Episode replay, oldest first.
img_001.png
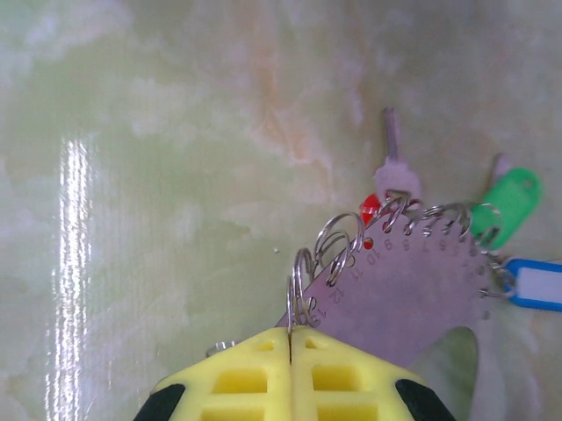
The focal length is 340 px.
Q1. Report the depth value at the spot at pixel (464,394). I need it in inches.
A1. It's roughly 5.8 in from the lens.

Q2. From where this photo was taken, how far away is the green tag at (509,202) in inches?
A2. Close to 6.4 in.

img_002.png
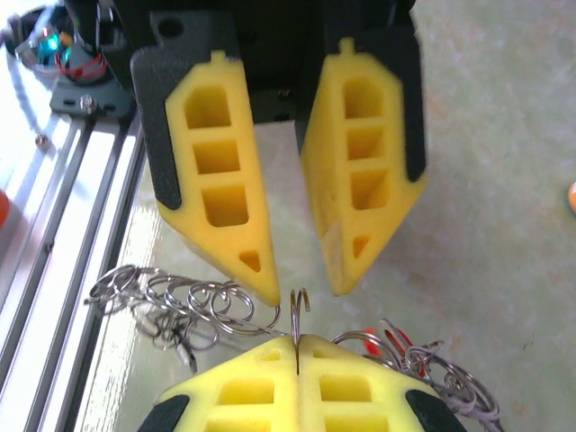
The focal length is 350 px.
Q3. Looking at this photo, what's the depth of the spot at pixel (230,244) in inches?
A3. Approximately 3.4 in.

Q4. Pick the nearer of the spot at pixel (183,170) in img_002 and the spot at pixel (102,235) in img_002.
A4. Pretty sure it's the spot at pixel (183,170) in img_002.

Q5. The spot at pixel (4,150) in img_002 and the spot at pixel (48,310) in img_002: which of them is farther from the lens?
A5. The spot at pixel (4,150) in img_002.

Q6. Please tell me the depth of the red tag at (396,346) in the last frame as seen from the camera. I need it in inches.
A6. 10.5 in or so.

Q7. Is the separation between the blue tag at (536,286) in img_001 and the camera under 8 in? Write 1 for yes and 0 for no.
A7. 1

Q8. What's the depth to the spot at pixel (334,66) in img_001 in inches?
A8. I'd estimate 6.7 in.

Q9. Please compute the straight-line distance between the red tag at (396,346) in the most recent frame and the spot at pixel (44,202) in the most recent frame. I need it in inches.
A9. Close to 11.9 in.

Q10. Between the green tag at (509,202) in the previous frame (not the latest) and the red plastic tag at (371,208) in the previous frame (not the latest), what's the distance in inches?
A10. I get 2.7 in.

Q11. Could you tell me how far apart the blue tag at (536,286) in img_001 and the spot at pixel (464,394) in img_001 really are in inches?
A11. Straight line: 2.4 in.

